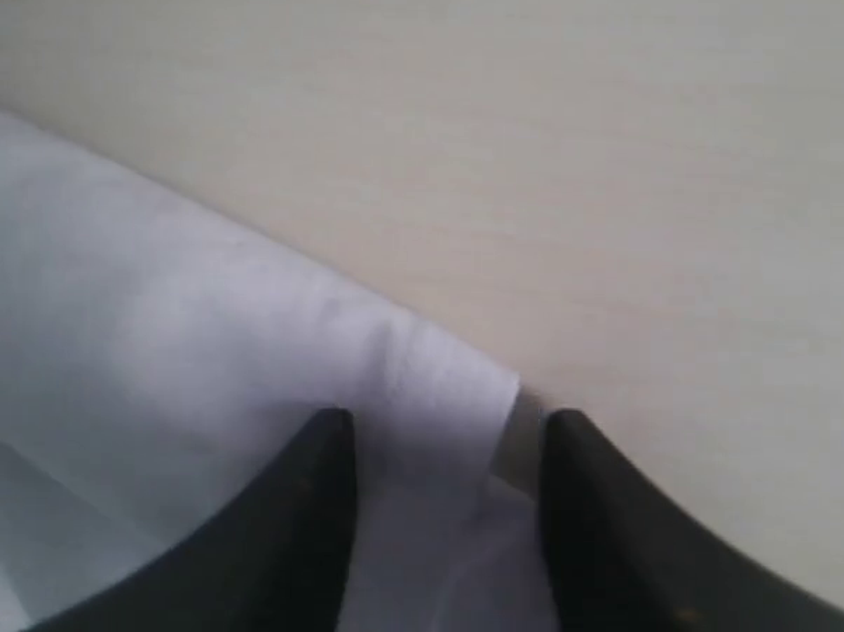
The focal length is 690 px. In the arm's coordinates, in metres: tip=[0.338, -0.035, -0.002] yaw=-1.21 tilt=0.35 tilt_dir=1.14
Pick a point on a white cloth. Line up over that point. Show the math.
White cloth: pixel (182, 324)
Going straight down, the gripper lands at: (444, 451)
Offset right in the image: about -0.051 m
Offset up in the image: about 0.019 m
Image right, in the arm's axes = (cos(yaw), sin(yaw)) = (cos(-1.21), sin(-1.21)) = (0.353, -0.936)
Image up, in the arm's axes = (-sin(yaw), cos(yaw)) = (0.936, 0.353)
Move = offset right * image right + offset up * image up = -0.051 * (0.353, -0.936) + 0.019 * (0.936, 0.353) = (0.000, 0.054) m
New position = tip + move = (0.338, -0.035) + (0.000, 0.054) = (0.338, 0.019) m
Length of the move = sqrt(0.000^2 + 0.054^2) = 0.054 m
Lined up already (within 0.02 m)? 0.054 >= 0.02, so no
